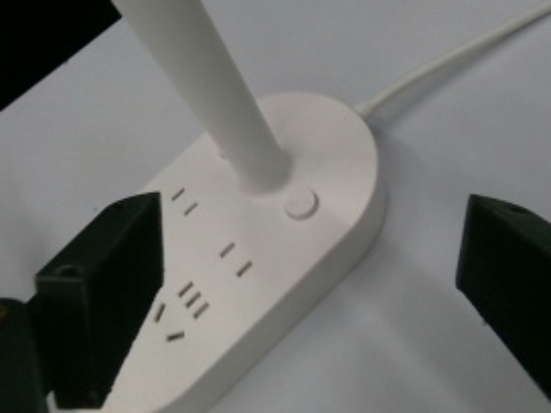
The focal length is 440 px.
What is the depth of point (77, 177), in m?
0.301
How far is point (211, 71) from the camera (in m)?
0.142
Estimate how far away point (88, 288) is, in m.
0.066
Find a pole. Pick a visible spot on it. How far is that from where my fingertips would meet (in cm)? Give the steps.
Where the fingertips would meet: at (301, 211), depth ~ 11.2 cm
Pole: at (193, 55), depth ~ 13.5 cm
Forward = object depth - fingertip depth = 13.5 - 11.2 = 2.3 cm
Right of the fingertips ~ -3.1 cm
Down from the fingertips ~ -4.7 cm
Straight-line distance = sqrt(forward**2 + right**2 + down**2) = sqrt(2.3**2 + (-3.1)**2 + (-4.7)**2) = 6.1 cm
